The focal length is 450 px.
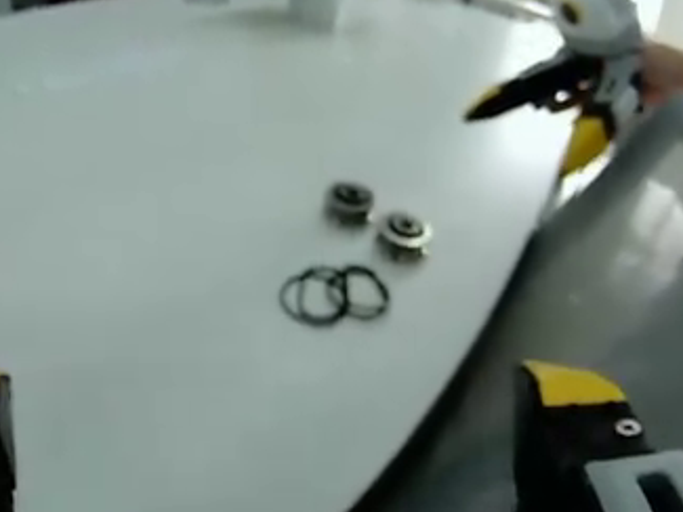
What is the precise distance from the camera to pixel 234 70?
0.599 m

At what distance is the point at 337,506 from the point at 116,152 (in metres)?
0.358

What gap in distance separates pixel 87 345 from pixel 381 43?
0.849m

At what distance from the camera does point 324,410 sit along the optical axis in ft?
0.760

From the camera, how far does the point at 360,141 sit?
482 mm

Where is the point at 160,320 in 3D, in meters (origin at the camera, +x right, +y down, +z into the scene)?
(-0.106, 0.042, 0.252)

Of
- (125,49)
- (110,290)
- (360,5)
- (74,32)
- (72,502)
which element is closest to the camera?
(72,502)

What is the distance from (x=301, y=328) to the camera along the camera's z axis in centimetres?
27.2

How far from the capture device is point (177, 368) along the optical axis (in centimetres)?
23.0

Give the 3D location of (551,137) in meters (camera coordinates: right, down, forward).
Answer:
(0.328, -0.162, 0.613)

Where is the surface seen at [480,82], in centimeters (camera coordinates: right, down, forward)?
(26.8, -30.4, 75.6)

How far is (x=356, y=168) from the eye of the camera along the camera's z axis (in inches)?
17.00

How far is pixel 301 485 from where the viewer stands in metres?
0.197

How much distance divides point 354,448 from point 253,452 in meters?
0.051

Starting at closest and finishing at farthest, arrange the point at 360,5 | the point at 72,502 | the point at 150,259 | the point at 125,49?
the point at 72,502
the point at 150,259
the point at 125,49
the point at 360,5

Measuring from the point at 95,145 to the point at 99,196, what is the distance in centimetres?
9.2

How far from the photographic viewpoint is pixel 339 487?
20.0 cm

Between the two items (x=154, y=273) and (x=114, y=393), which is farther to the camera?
(x=154, y=273)

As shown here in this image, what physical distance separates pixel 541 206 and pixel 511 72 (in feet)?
1.933

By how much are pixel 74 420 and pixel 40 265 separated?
125 mm

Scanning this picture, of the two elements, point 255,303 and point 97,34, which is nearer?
point 255,303

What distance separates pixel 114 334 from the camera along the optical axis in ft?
0.769

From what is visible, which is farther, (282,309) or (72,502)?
(282,309)
